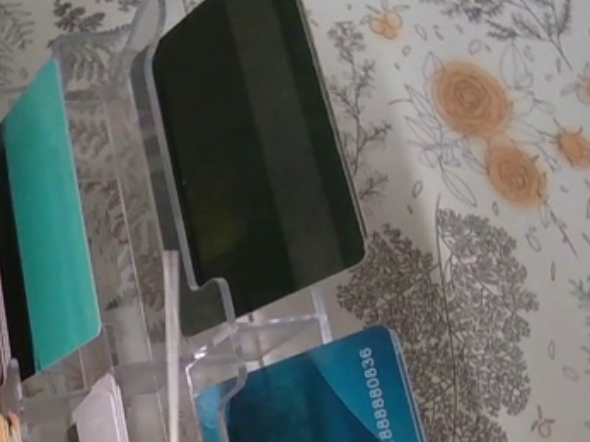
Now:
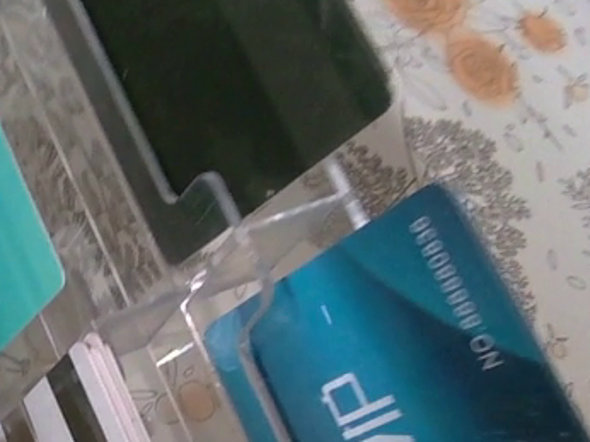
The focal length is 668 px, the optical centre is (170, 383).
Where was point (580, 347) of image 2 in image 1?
[564, 430]
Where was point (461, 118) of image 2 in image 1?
[488, 216]
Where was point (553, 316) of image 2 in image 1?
[543, 400]
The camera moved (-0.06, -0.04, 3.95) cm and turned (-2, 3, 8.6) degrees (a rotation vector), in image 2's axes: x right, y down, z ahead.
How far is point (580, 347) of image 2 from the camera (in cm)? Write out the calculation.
Same point in image 1: (564, 430)
Lens distortion: small
Without the rotation = (564, 430) rotated by (2, -3, -8.6) degrees = (519, 351)
Parallax in x = 519 - 580 = -61 px
Pixels from centre = 519 - 170 = 349 px
Depth = (focal length · move right - pixels from centre · move ahead) / parallax = (668 · (-0.06) - 349 · 3.95) / (-61) = (-40.08 - 1378.55) / (-61) = -1418.63 / (-61) = 23.3 cm
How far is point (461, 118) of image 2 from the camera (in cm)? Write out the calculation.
Same point in image 1: (488, 216)
Lens distortion: small
Without the rotation = (488, 216) rotated by (2, -3, -8.6) degrees = (420, 152)
Parallax in x = 420 - 461 = -41 px
Pixels from centre = 420 - 170 = 250 px
Depth = (focal length · move right - pixels from centre · move ahead) / parallax = (668 · (-0.06) - 250 · 3.95) / (-41) = (-40.08 - 987.5) / (-41) = -1027.58 / (-41) = 25.1 cm
